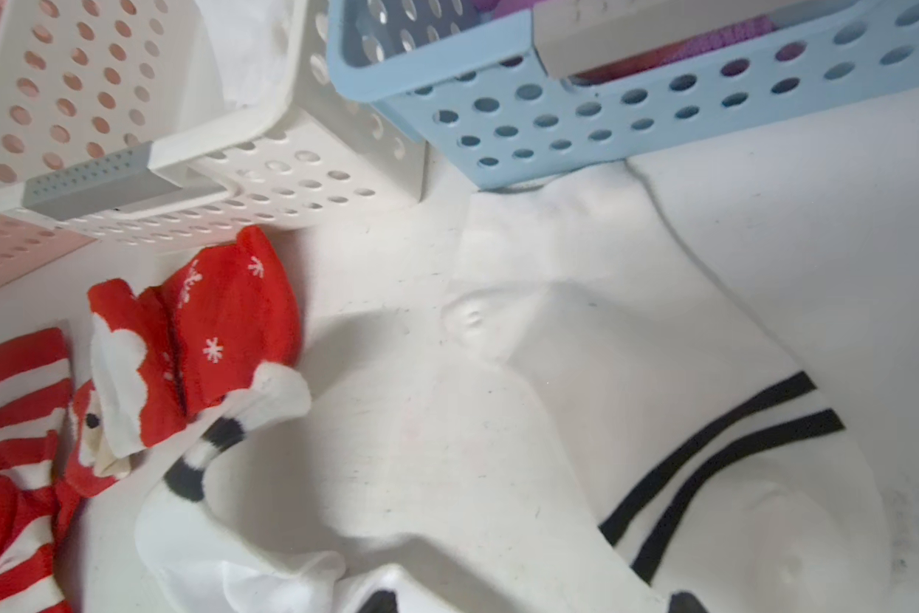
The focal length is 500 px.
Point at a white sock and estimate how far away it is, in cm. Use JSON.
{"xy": [585, 301], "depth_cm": 18.6}
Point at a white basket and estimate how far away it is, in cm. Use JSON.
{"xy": [102, 77], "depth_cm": 27.9}
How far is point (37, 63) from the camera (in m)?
0.256
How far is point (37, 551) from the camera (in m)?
0.258
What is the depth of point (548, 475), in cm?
18.3
